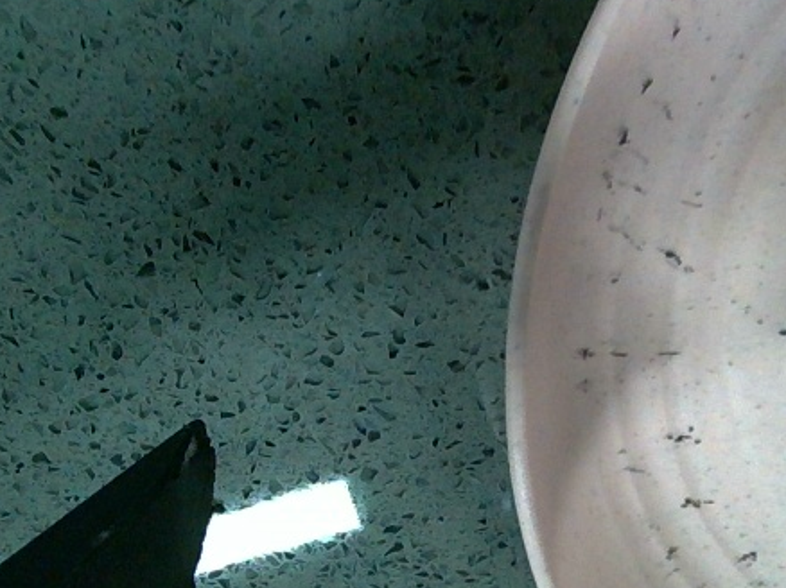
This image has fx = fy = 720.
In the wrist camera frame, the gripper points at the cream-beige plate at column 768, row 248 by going up.
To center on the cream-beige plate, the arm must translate right.
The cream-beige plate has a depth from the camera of 121 millimeters.
